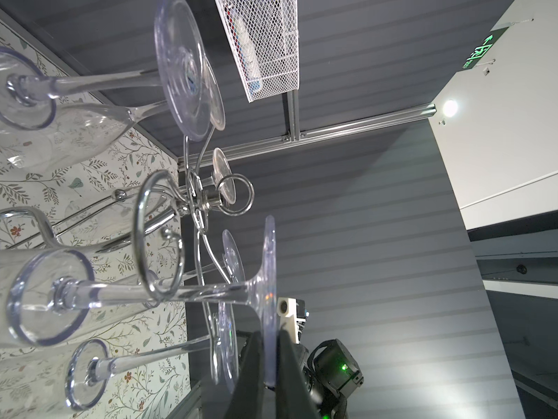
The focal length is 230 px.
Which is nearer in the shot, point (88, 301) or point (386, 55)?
point (88, 301)

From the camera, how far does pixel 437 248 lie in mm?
773

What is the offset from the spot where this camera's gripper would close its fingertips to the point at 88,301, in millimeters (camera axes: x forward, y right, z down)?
(22, -93, -7)

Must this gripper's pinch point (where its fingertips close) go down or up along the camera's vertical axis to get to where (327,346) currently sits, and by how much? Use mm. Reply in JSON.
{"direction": "down", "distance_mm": 192}

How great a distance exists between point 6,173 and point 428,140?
3.528ft

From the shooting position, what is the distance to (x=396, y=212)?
809 mm

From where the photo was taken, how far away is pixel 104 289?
12.0 cm

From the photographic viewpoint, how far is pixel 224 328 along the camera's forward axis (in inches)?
6.73

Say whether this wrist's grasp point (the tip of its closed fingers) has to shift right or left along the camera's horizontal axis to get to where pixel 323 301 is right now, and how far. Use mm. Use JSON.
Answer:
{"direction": "right", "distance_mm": 148}

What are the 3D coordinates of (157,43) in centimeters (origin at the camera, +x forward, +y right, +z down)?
(11.2, -5.9, -7.6)

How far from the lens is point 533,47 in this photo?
1.576 m

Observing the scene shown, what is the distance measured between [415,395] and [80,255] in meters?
0.908

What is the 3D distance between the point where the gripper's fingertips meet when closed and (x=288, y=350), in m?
0.017

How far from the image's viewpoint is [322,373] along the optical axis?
421mm

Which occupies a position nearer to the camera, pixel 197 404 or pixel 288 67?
pixel 288 67

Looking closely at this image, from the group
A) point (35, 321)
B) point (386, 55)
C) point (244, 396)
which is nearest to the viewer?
point (244, 396)

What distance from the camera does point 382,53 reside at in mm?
596

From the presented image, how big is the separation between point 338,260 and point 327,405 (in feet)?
1.403

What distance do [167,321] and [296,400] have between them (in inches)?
27.88

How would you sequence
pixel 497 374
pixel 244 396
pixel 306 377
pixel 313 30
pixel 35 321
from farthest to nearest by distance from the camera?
pixel 497 374 > pixel 313 30 > pixel 306 377 > pixel 35 321 > pixel 244 396

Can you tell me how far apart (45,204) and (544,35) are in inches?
99.33

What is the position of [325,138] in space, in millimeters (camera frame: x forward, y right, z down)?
(879, 172, -247)

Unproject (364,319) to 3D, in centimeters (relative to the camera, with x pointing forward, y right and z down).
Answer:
(75.3, 26.8, 32.5)

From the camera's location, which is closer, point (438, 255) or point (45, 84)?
point (45, 84)

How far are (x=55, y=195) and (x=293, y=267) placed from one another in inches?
25.20

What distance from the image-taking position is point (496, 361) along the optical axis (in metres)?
0.696

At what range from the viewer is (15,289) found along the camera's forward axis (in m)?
0.102
